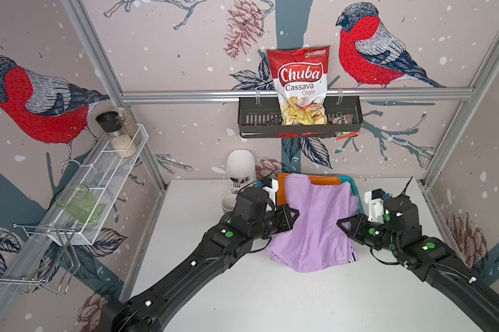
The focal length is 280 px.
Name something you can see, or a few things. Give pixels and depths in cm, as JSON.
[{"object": "red Chuba chips bag", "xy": [299, 75], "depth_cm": 81.3}, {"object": "wire hook rack", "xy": [44, 256], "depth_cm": 68.8}, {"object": "small glass spice jar", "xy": [129, 126], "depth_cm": 87.0}, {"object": "green glass bowl", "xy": [81, 204], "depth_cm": 67.8}, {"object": "black lid spice jar", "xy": [111, 122], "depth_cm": 79.8}]
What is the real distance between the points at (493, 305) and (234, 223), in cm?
48.8
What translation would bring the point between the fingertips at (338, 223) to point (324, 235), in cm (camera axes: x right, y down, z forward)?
-3.8, 3.4, 1.7
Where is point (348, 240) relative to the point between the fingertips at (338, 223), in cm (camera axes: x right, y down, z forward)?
1.8, 4.3, -4.1
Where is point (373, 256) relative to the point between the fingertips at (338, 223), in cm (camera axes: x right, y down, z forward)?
6.0, 7.2, -11.2
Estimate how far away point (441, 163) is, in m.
1.168
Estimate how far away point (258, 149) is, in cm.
116.4
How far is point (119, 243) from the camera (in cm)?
98.0
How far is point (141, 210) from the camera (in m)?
1.180
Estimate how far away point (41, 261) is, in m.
0.672
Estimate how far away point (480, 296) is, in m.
0.471
